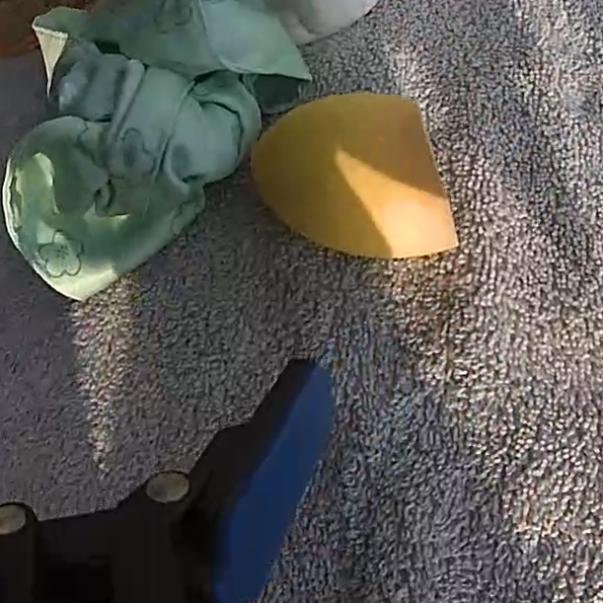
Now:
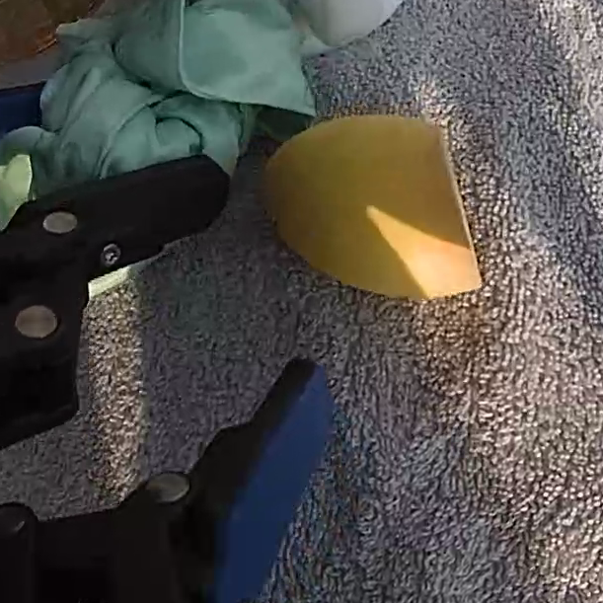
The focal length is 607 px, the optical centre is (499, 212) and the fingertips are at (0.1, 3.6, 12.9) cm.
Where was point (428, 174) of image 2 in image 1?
[406, 150]
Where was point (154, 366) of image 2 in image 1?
[151, 335]
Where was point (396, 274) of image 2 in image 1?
[377, 243]
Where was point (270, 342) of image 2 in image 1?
[260, 310]
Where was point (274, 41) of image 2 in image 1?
[264, 32]
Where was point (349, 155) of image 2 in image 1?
[333, 133]
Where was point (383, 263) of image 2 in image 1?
[365, 232]
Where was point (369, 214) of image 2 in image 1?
[352, 188]
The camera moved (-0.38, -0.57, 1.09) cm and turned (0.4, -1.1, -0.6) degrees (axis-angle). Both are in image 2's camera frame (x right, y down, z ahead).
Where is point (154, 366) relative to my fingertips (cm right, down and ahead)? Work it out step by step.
Match in image 1: (151, 335)
Lens distortion: too large to triangulate
Estimated depth ≈ 12.9 cm
Right of the camera ≈ -8.5 cm
Down from the camera ≈ 3.8 cm
Offset = (right, down, depth) - fingertips = (-8.5, 3.8, 12.9) - (0.1, 3.6, 12.9) = (-8.6, 0.2, 0.0) cm
Between the fingers? no
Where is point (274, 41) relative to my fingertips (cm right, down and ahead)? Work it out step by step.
Match in image 1: (264, 32)
Lens distortion: too large to triangulate
Estimated depth ≈ 14.1 cm
Right of the camera ≈ -5.7 cm
Down from the camera ≈ -4.3 cm
Offset = (right, down, depth) - fingertips = (-5.7, -4.3, 14.1) - (0.1, 3.6, 12.9) = (-5.8, -7.9, 1.2) cm
Between the fingers? no
